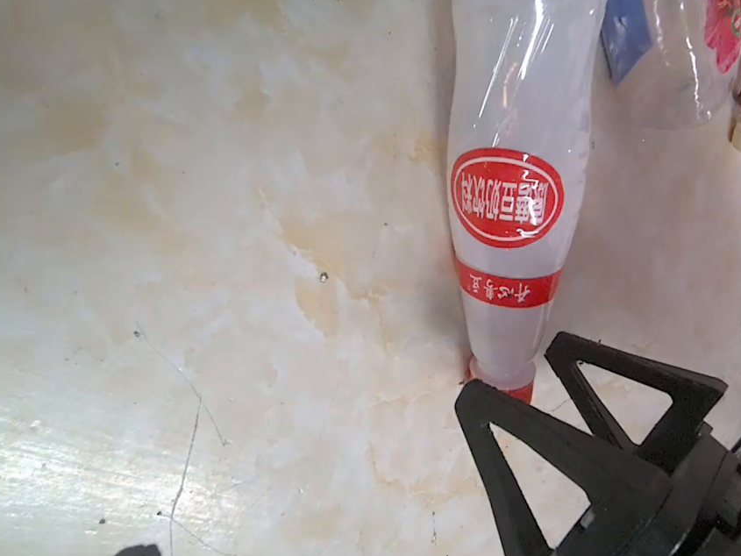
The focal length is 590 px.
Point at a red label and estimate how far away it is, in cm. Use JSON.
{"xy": [507, 186], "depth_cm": 21.3}
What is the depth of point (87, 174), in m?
0.167
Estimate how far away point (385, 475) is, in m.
0.268
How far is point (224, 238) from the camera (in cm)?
19.6
